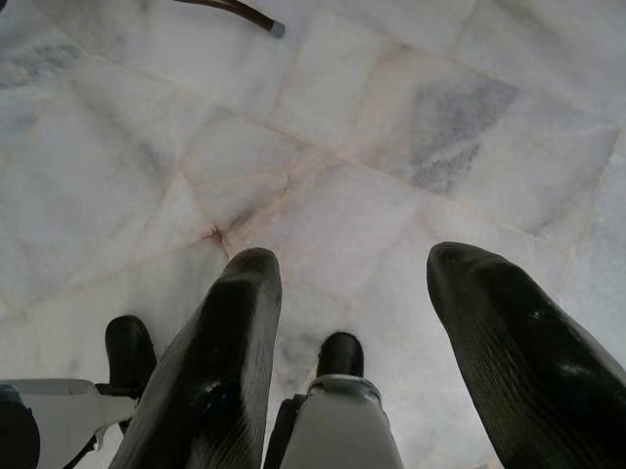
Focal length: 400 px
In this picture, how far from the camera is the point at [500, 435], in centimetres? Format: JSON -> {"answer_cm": 7.0}
